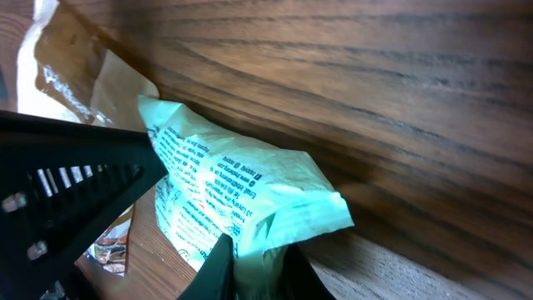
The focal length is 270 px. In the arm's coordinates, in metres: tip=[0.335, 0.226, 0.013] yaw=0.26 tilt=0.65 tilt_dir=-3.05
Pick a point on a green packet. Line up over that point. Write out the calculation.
Green packet: pixel (245, 188)
Spot straight below the gripper: (296, 219)
Offset right in the picture ≈ -0.004 m
Offset up in the picture ≈ 0.024 m
Picture right, in the arm's axes = (cos(yaw), sin(yaw)) = (cos(0.26), sin(0.26)) = (0.966, 0.257)
Picture up, in the arm's axes = (-sin(yaw), cos(yaw)) = (-0.257, 0.966)
Move = offset right × picture right + offset up × picture up = -0.004 × (0.966, 0.257) + 0.024 × (-0.257, 0.966) = (-0.010, 0.022) m
New position = tip + move = (0.335, 0.226) + (-0.010, 0.022) = (0.325, 0.248) m
Length of the move = √((-0.010)² + 0.022²) = 0.024 m
Lined up to begin with (within 0.02 m)? 0.024 ≥ 0.02, so no
